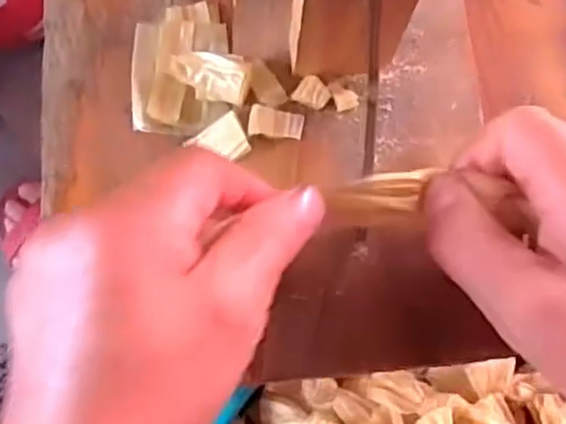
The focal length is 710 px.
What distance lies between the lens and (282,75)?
293mm

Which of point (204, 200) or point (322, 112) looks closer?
point (204, 200)

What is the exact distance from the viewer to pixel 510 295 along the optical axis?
20.5cm

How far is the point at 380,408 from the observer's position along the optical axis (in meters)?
0.398

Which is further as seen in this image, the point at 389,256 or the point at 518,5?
the point at 518,5

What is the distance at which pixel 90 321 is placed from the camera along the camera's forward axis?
0.188 meters

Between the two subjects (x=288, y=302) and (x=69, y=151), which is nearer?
(x=288, y=302)

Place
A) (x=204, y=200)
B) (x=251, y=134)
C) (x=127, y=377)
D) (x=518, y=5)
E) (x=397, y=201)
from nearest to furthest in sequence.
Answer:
(x=127, y=377) < (x=204, y=200) < (x=397, y=201) < (x=251, y=134) < (x=518, y=5)

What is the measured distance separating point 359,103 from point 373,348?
0.098 metres

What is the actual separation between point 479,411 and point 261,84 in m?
0.222

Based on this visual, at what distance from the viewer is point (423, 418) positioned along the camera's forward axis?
0.385 metres

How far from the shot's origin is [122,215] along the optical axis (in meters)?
0.189

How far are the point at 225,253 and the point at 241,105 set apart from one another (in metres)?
0.099

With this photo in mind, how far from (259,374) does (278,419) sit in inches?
7.08

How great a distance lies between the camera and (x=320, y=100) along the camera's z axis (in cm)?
28.5

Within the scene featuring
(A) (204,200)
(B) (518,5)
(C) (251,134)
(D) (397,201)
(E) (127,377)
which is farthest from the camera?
(B) (518,5)

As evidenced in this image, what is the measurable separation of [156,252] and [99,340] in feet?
0.087

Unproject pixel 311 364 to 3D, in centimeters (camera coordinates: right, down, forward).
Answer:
(1.0, 5.4, 25.7)

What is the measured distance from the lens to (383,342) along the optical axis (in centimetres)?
25.7

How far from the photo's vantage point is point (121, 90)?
307mm

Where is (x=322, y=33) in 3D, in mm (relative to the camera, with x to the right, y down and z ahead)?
(14, -64, 253)

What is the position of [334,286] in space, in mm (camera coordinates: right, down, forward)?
(19, 27, 265)

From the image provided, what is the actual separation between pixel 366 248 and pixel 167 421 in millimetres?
108
